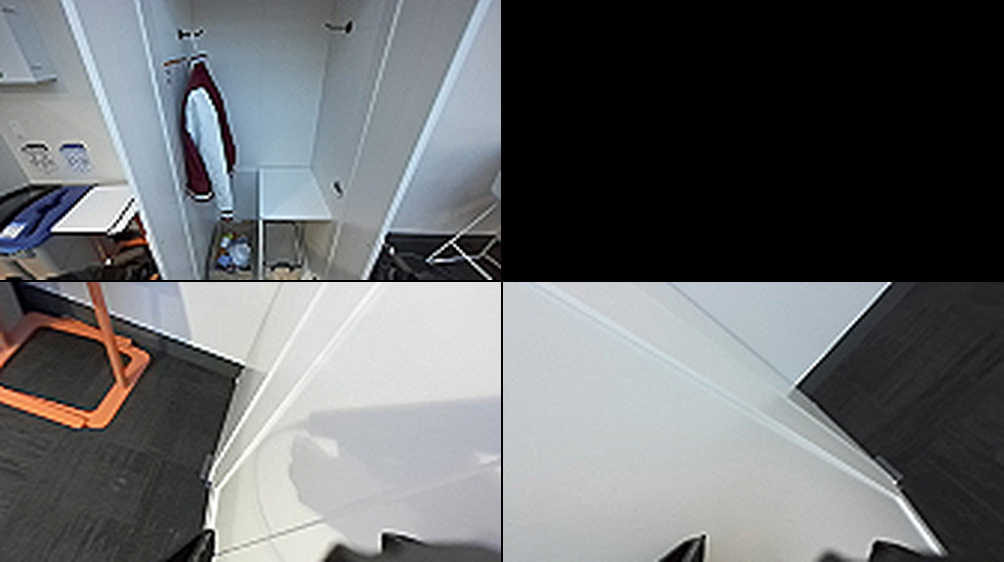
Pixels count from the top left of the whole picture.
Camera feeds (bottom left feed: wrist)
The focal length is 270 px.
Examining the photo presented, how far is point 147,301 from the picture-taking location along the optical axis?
42.39 inches

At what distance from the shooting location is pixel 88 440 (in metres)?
0.954

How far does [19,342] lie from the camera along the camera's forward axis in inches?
41.69

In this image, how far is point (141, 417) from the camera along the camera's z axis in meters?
1.067

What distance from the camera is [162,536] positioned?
2.905 feet

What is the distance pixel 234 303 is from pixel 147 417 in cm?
56.1

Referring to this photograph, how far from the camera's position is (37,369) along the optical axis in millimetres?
1027

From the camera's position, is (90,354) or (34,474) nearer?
(34,474)

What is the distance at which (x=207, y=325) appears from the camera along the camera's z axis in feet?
3.671

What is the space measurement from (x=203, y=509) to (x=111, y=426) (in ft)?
1.538

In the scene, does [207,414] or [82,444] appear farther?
[207,414]

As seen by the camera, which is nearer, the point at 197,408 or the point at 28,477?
the point at 28,477

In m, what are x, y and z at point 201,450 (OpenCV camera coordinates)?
(-0.184, 0.084, 1.076)

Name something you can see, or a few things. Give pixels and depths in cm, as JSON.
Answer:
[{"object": "orange metal stand", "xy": [97, 372], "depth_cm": 109.9}]

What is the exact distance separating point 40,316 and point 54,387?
400 mm

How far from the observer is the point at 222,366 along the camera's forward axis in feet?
4.222

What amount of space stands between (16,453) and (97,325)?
64.4cm

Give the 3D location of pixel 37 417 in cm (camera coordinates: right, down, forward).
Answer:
(-74.2, -4.2, 93.9)
